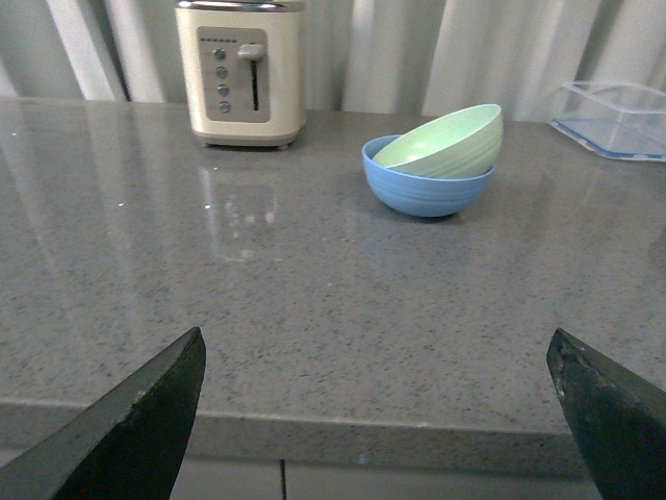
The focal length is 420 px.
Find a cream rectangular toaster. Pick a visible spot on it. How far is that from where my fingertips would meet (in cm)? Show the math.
Where the fingertips would meet: pixel (369, 344), depth ≈ 10.2 cm
Cream rectangular toaster: pixel (241, 47), depth ≈ 49.1 cm
Ahead = object depth - fingertip depth = 49.1 - 10.2 = 38.9 cm
Right of the fingertips ≈ -11.7 cm
Down from the fingertips ≈ -27.0 cm
Straight-line distance = sqrt(ahead^2 + right^2 + down^2) = sqrt(38.9^2 + (-11.7)^2 + (-27.0)^2) = 48.8 cm
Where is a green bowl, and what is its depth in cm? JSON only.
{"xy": [456, 146], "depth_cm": 37.6}
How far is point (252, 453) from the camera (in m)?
0.242
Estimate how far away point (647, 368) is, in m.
0.270
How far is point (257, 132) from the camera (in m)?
0.555
